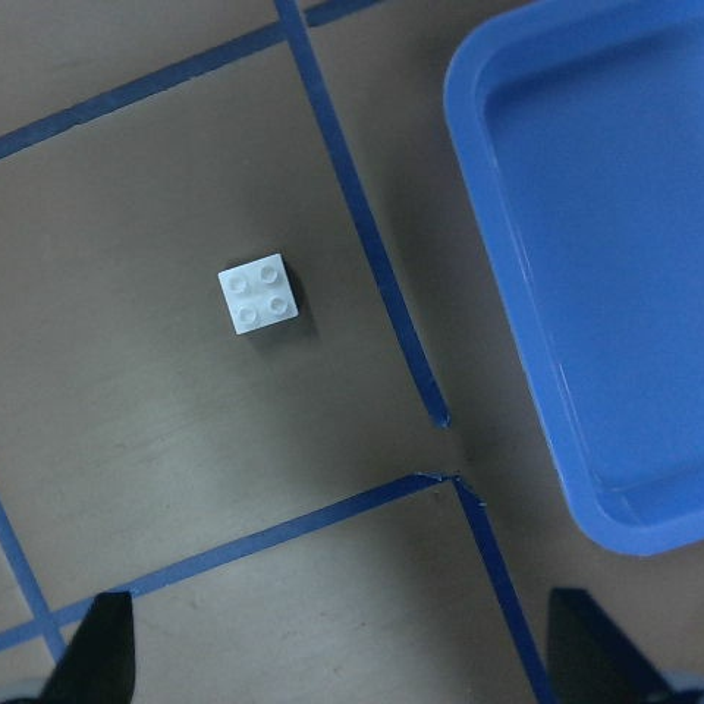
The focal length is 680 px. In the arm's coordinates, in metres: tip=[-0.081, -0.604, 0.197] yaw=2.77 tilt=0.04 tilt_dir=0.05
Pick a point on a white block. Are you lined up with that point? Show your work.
White block: pixel (255, 286)
Where the gripper would land: (328, 418)
Gap right in the picture: about -0.037 m
Gap up in the picture: about 0.069 m
Picture right, in the arm's axes = (cos(yaw), sin(yaw)) = (cos(2.77), sin(2.77)) = (-0.932, 0.363)
Picture up, in the arm's axes = (-sin(yaw), cos(yaw)) = (-0.363, -0.932)
Move = gap right * picture right + gap up * picture up = -0.037 * (-0.932, 0.363) + 0.069 * (-0.363, -0.932) = (0.009, -0.078) m
Target = tip + move = (-0.081, -0.604) + (0.009, -0.078) = (-0.072, -0.682) m
Distance to move = sqrt(0.009^2 + (-0.078)^2) = 0.079 m
Lined up (within 0.02 m)? 0.079 >= 0.02, so no
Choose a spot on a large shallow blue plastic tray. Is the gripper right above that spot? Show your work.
Large shallow blue plastic tray: pixel (602, 116)
Where the gripper would land: (328, 418)
Gap right in the picture: about 0.134 m
Gap up in the picture: about 0.151 m
Picture right, in the arm's axes = (cos(yaw), sin(yaw)) = (cos(2.77), sin(2.77)) = (-0.932, 0.363)
Picture up, in the arm's axes = (-sin(yaw), cos(yaw)) = (-0.363, -0.932)
Move = gap right * picture right + gap up * picture up = 0.134 * (-0.932, 0.363) + 0.151 * (-0.363, -0.932) = (-0.180, -0.092) m
Target = tip + move = (-0.081, -0.604) + (-0.180, -0.092) = (-0.261, -0.696) m
Distance to move = sqrt((-0.180)^2 + (-0.092)^2) = 0.202 m
Lined up (within 0.02 m)? 0.202 >= 0.02, so no
